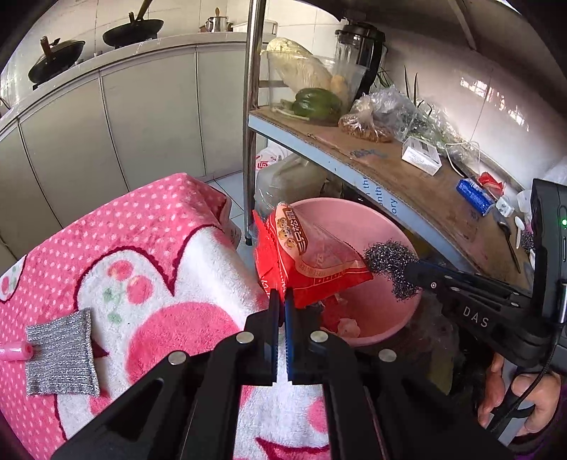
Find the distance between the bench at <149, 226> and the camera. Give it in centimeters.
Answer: 22.4 cm.
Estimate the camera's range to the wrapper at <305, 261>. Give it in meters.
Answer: 0.129 m.
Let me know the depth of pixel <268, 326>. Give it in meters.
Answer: 0.090 m.
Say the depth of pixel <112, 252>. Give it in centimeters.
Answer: 19.6 cm.
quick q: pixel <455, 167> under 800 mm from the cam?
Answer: Yes.
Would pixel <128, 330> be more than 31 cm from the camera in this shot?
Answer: No.
